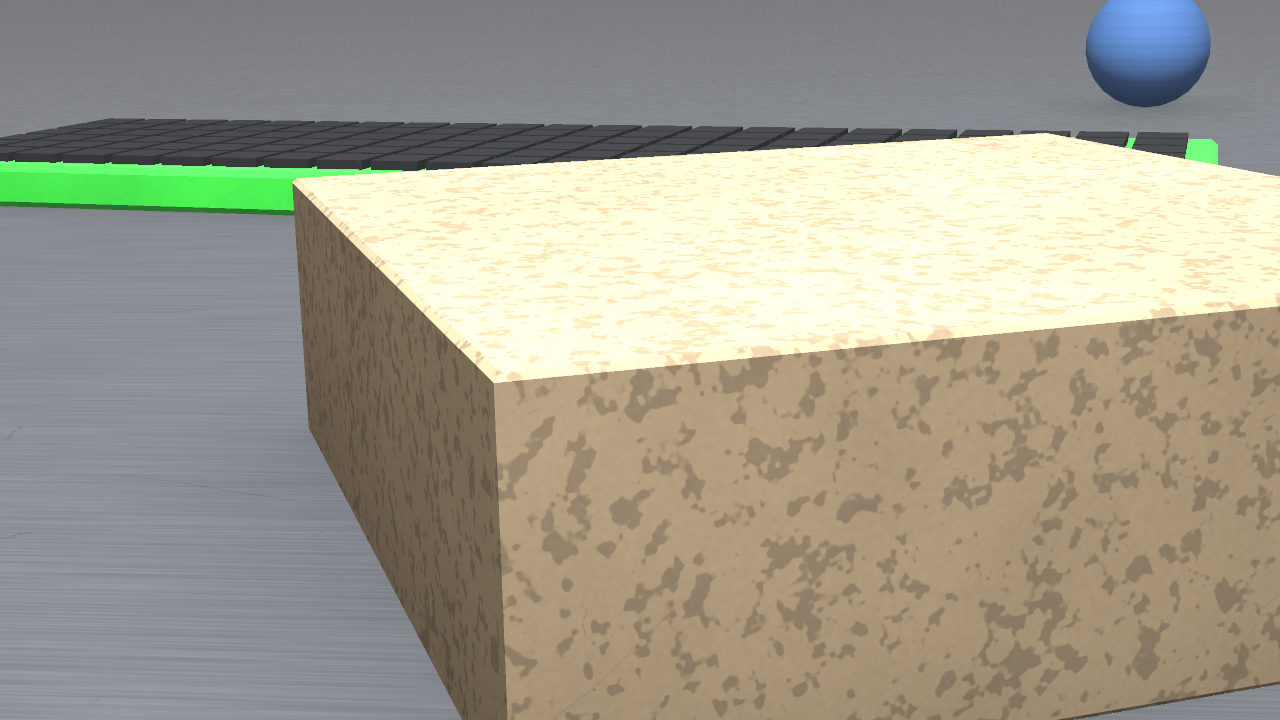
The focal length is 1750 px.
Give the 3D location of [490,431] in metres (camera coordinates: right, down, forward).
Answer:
(-0.014, 0.007, 0.164)

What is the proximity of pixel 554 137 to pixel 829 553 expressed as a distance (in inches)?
17.48

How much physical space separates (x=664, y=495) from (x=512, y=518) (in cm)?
1.5

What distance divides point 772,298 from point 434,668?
60 mm

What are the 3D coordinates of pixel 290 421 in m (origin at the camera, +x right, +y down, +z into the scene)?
(-0.063, 0.011, 0.316)

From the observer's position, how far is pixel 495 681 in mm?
172

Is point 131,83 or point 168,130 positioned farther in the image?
point 131,83

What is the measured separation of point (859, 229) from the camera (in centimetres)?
23.4

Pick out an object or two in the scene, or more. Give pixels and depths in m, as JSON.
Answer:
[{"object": "ball", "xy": [1148, 50], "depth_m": 0.799}]

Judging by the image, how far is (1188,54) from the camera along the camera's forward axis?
801 mm

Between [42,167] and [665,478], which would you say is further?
[42,167]

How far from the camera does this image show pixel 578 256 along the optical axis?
0.219 meters

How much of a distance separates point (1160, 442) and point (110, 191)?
45.4cm

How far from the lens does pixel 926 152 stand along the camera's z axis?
1.031 feet

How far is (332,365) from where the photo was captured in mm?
269

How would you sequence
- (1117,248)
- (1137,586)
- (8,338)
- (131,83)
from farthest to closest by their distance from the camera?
(131,83) → (8,338) → (1117,248) → (1137,586)

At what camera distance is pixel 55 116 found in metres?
0.900

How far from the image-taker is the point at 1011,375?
6.99 inches
